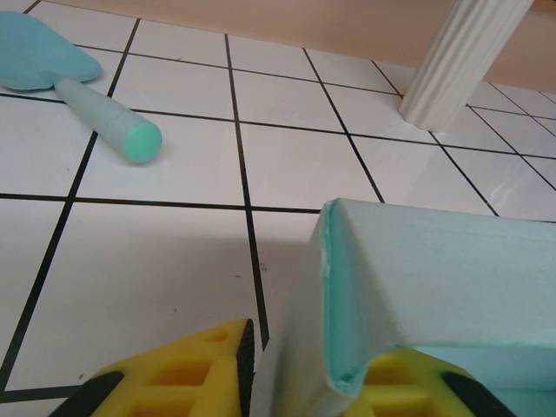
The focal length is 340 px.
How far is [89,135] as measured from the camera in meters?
0.228

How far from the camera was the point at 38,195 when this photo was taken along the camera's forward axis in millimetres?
185

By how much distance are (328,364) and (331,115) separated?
293mm

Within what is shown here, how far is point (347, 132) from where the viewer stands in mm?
311

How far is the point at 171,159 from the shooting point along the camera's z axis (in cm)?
23.0

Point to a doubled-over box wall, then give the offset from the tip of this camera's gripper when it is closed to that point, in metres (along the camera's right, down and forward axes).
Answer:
(434, 287), offset (0.026, -0.021, -0.034)

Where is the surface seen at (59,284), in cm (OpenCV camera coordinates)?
(-9.7, 3.3, 15.3)

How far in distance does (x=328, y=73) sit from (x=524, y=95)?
329 millimetres

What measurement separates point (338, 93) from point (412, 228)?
319 millimetres

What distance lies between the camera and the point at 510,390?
0.162 metres

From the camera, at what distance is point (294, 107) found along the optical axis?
1.053 feet

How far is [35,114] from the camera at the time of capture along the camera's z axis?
232 mm

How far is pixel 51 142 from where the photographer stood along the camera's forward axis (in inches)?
8.48

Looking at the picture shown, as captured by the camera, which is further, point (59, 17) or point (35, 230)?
point (59, 17)

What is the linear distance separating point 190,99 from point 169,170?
9.6 cm

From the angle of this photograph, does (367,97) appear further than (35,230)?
Yes

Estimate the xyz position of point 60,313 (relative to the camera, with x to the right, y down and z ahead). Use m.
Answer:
(-0.092, 0.044, 0.145)

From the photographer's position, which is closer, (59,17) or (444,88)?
(444,88)
